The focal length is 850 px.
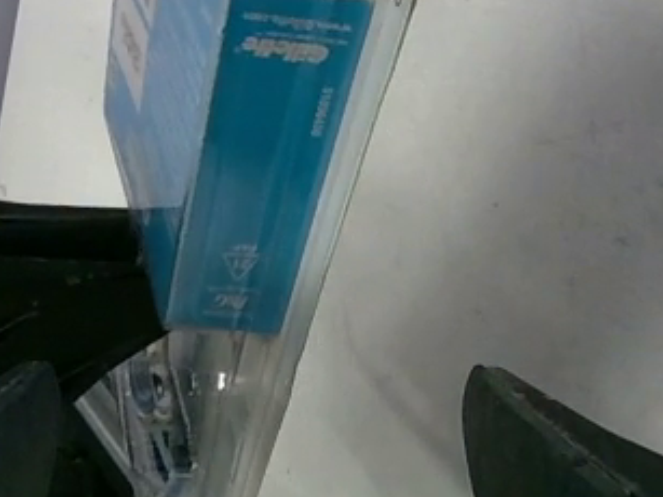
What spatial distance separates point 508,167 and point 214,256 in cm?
15.4

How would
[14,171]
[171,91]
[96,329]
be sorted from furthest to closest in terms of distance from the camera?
[14,171] → [96,329] → [171,91]

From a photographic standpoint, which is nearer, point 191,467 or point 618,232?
point 191,467

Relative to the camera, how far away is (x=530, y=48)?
0.890 ft

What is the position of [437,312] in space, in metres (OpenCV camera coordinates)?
(0.036, 0.022, 0.297)

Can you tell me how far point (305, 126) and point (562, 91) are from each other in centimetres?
15.4

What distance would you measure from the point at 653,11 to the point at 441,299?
11.1 cm

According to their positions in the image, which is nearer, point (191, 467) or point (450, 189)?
point (191, 467)

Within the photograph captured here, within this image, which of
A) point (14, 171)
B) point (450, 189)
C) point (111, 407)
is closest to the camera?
point (450, 189)

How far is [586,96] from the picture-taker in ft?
0.842

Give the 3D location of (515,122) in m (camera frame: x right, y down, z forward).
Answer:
(0.057, -0.040, 0.275)

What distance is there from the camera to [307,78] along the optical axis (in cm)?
12.5

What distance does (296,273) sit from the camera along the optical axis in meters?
0.148

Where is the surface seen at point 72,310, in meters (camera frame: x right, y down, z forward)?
(-0.058, 0.014, 0.184)

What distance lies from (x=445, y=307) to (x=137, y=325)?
0.131 metres

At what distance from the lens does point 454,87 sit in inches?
11.55

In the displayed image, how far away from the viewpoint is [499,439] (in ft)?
0.415

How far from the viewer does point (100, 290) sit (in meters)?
0.185

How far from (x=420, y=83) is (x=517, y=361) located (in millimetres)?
103

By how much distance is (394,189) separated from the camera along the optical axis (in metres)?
0.315

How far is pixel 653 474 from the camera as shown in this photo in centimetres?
9.4

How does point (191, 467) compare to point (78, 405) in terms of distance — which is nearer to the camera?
point (191, 467)

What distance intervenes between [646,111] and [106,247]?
0.152 m
